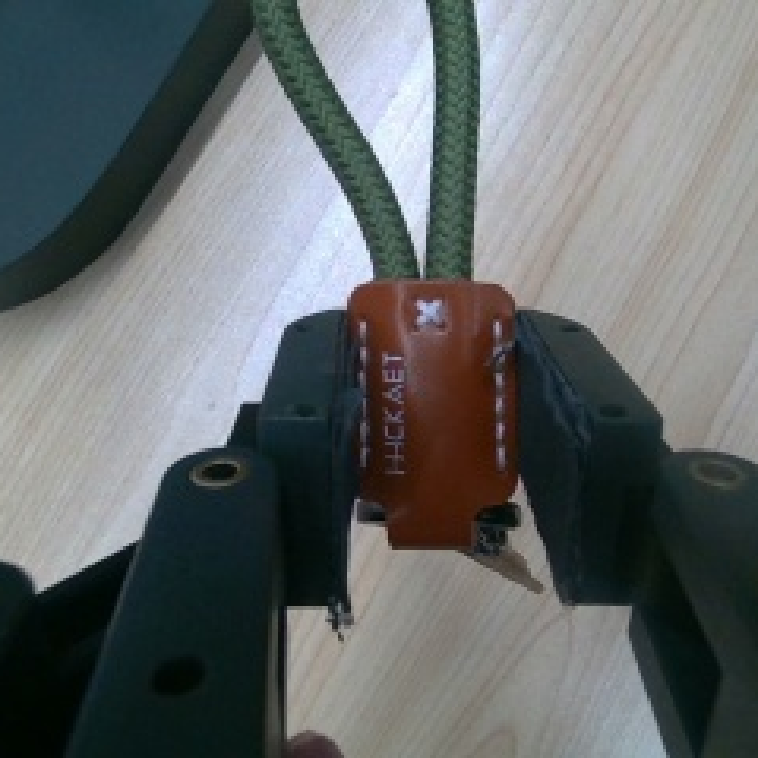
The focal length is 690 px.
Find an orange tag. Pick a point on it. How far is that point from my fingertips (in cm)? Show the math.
Where the fingertips would meet: at (419, 349), depth ≈ 10.8 cm
Orange tag: at (431, 326), depth ≈ 9.8 cm
Forward = object depth - fingertip depth = 9.8 - 10.8 = -1.0 cm
Right of the fingertips ≈ 0.1 cm
Down from the fingertips ≈ -0.3 cm
Distance = sqrt(forward^2 + right^2 + down^2) = sqrt((-1.0)^2 + 0.1^2 + (-0.3)^2) = 1.0 cm
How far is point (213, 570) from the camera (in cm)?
6.2
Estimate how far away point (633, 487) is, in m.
0.08
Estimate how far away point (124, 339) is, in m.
0.23
